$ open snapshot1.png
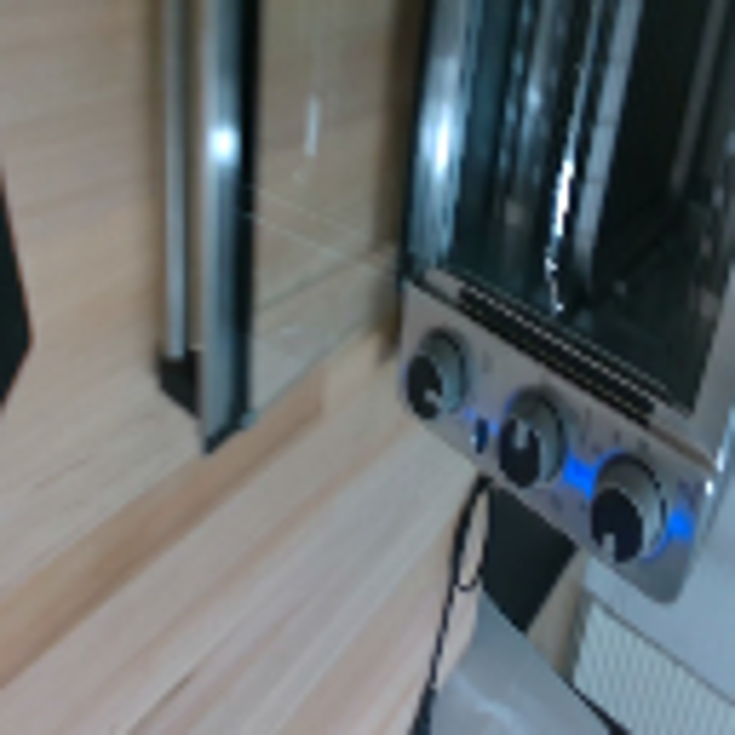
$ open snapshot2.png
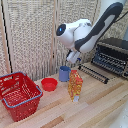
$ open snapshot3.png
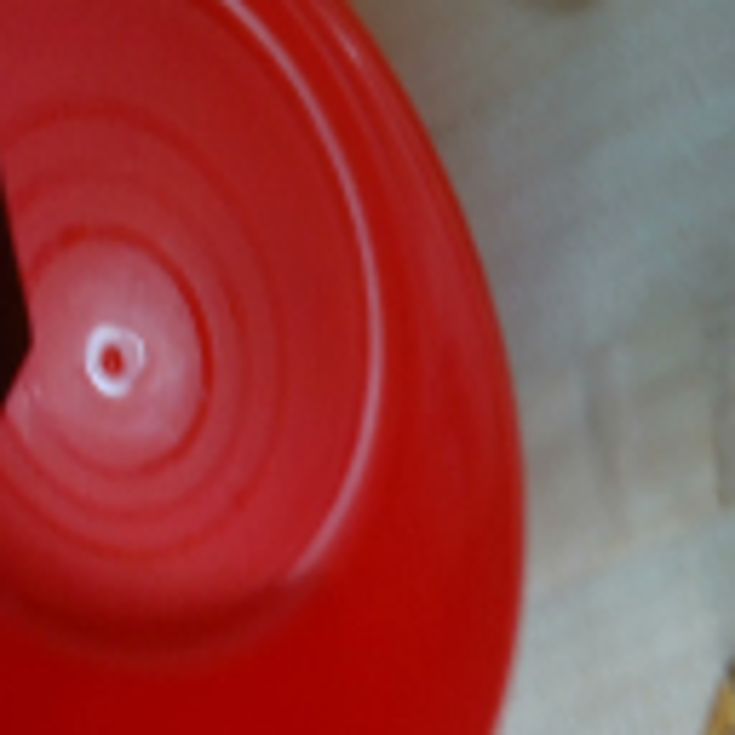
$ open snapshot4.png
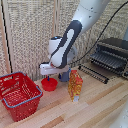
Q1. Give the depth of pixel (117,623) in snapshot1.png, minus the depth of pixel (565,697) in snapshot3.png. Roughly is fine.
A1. 196 millimeters

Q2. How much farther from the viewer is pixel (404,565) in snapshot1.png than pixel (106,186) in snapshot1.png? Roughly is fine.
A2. 359 millimeters

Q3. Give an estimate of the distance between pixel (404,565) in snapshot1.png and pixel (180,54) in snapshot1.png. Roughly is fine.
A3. 441 millimeters

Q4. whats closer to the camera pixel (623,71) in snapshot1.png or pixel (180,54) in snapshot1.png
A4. pixel (180,54) in snapshot1.png

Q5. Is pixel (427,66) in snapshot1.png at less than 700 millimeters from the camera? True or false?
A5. true

